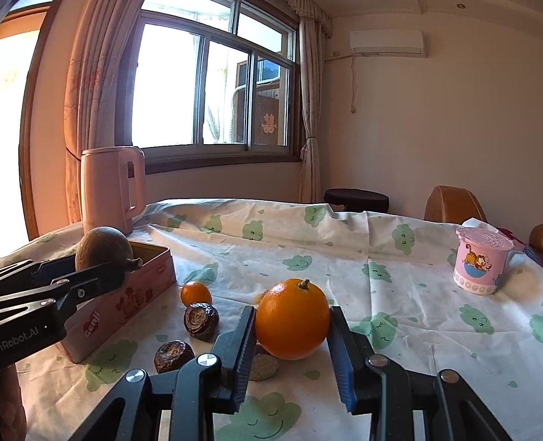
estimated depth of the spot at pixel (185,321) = 21.9 centimetres.
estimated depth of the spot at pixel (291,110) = 229.4 centimetres.
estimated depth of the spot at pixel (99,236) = 13.9 centimetres.
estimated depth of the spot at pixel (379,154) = 227.8 centimetres.
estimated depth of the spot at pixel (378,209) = 196.4 centimetres.
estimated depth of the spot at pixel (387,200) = 196.8 centimetres.
